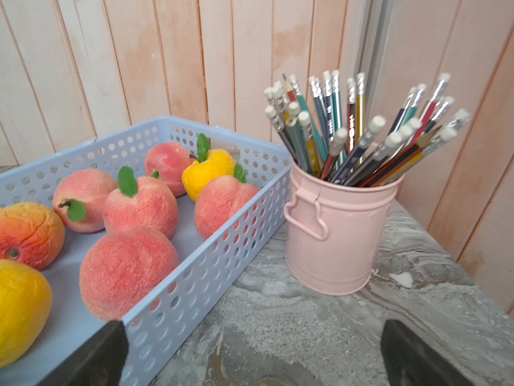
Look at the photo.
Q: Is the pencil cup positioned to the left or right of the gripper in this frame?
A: Right!
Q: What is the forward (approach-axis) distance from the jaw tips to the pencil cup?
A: 11.1 cm from the fingertips.
